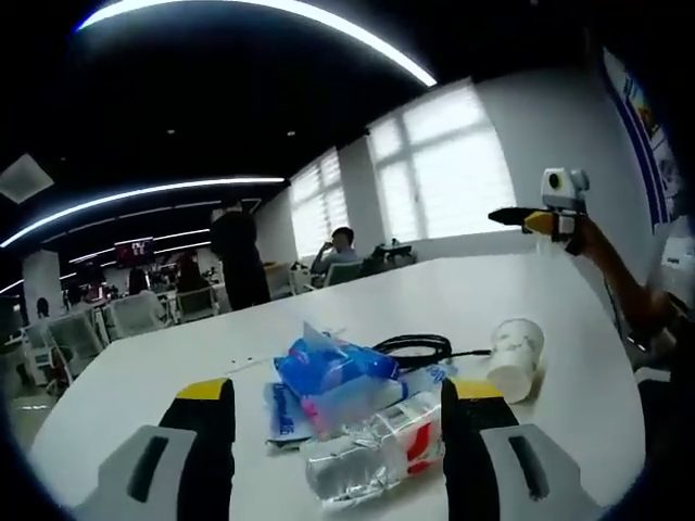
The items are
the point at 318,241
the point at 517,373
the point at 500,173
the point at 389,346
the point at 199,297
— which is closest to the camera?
the point at 517,373

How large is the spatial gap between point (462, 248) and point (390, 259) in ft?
2.58

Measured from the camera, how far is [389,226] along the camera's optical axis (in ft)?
9.60

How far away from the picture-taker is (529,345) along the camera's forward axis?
0.18 m

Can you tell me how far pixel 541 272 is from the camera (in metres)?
0.64

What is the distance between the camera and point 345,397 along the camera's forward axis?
0.613 feet

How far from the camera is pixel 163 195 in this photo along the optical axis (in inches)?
138.82

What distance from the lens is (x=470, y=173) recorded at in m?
1.93

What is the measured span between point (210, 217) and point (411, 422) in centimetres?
600.1

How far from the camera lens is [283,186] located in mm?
4859

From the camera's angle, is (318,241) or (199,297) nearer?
(199,297)

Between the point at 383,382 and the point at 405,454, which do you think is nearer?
the point at 405,454

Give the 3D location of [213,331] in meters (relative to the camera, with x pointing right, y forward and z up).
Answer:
(-0.411, 0.628, -0.180)

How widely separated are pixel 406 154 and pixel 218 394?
2.97m

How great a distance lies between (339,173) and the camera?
11.305 ft

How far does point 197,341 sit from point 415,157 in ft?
9.07

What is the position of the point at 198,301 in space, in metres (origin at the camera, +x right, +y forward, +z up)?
(-1.679, 2.265, -0.309)
